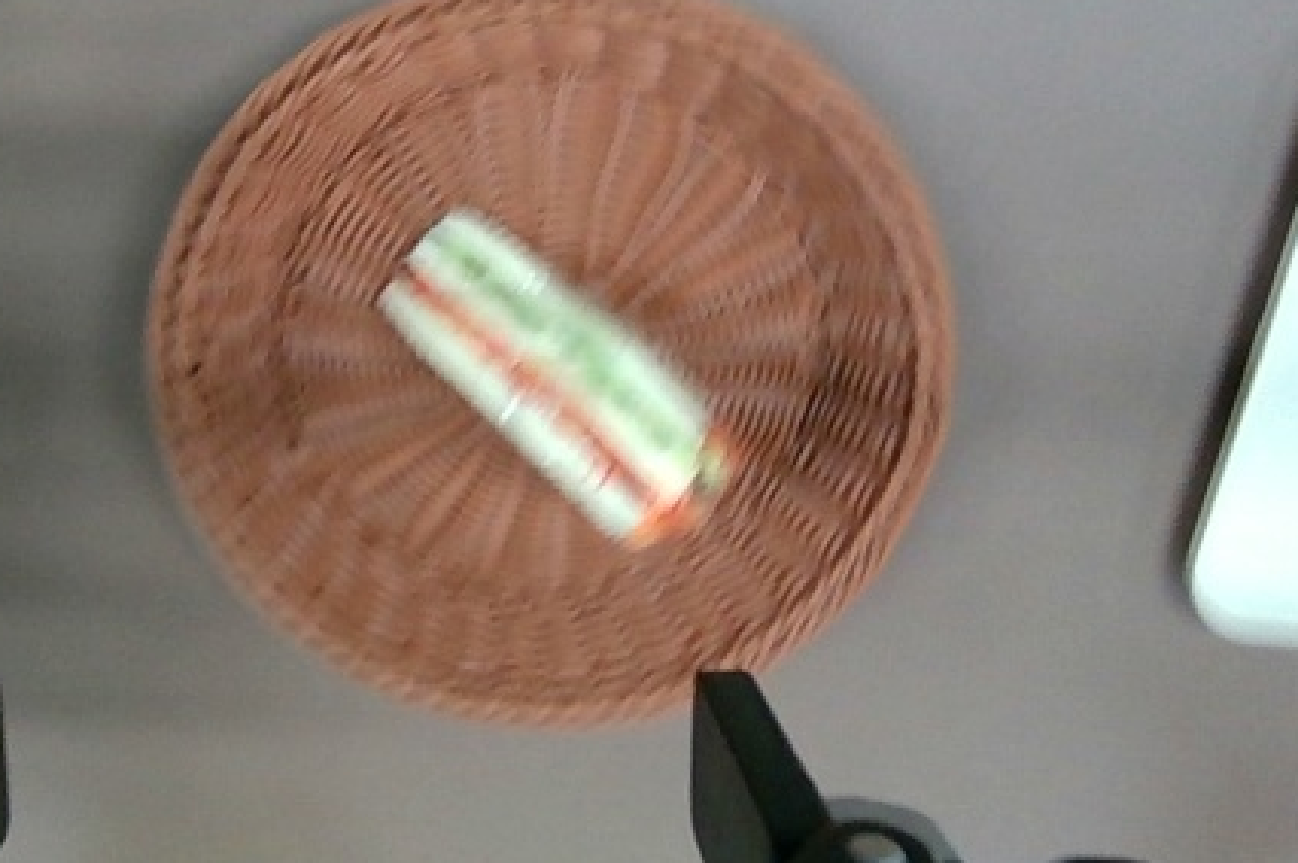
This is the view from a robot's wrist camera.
Query: If each had a box made to fit it snugly and you swapped their boxes, which would rattle around loosely, the basket at 305,499 or the sandwich?
Result: the sandwich
Query: If both sat the same distance from one lamp, which of the basket at 305,499 or the sandwich would cast the larger shadow?
Result: the basket
Query: To slip past the basket at 305,499 without contact, should the gripper travel along the right or left part of the frame?
Result: right
